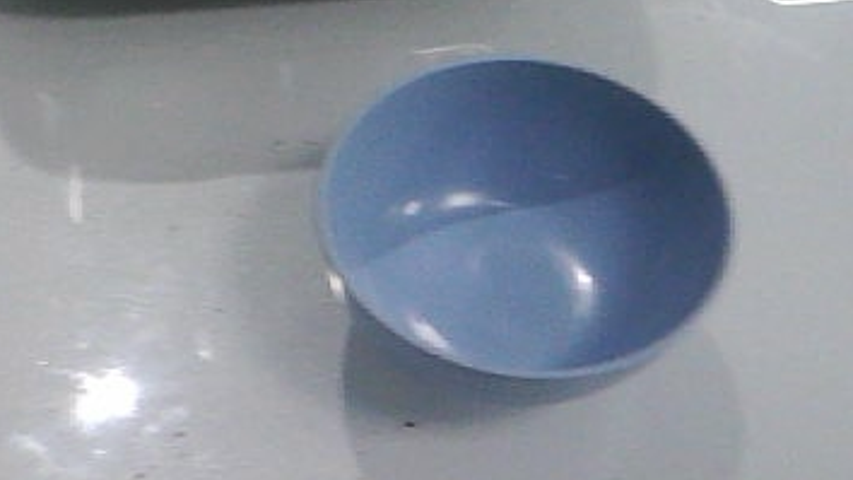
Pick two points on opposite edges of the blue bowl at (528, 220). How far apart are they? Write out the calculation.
Real size ≈ 13.0 cm
Opposite edges: (323, 178), (727, 259)
Size in the image = √((727 - 323)² + (259 - 178)²) = 412 px
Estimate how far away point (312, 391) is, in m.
0.408
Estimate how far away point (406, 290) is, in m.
0.429
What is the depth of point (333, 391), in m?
0.408
